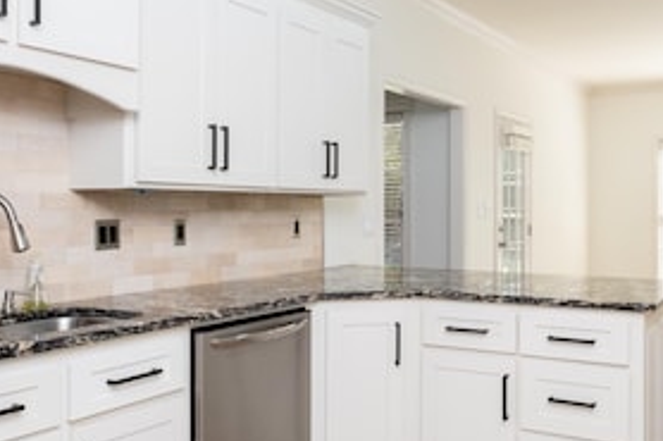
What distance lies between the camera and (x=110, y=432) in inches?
86.6

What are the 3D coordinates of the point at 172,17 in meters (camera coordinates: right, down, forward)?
(-0.57, -0.75, 2.79)

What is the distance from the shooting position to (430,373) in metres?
3.08

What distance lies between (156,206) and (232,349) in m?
0.83

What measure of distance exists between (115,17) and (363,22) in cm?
162

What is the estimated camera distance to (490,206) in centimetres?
584

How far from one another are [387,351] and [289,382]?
46 centimetres

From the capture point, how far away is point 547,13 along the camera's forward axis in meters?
5.34

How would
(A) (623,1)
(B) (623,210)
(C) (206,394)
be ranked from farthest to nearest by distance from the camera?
(B) (623,210)
(A) (623,1)
(C) (206,394)

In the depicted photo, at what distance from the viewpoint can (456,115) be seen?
17.9 ft

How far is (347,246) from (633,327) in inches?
75.7

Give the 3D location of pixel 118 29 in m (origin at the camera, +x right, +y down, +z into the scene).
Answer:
(-0.69, -0.63, 2.52)

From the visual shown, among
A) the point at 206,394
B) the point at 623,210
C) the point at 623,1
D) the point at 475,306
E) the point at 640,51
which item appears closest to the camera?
the point at 206,394

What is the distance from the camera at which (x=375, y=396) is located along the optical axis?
307 centimetres

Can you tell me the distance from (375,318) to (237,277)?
762 millimetres

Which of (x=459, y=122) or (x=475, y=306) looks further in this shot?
(x=459, y=122)

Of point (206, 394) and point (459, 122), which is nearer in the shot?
point (206, 394)

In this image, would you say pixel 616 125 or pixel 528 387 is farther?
pixel 616 125

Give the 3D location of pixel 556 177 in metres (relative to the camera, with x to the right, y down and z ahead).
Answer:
(2.35, -0.45, 7.52)

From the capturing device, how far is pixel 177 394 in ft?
7.90

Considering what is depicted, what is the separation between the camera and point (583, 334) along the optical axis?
2.70m

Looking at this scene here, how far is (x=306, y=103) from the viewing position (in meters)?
3.42

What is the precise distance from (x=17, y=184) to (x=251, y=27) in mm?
1107
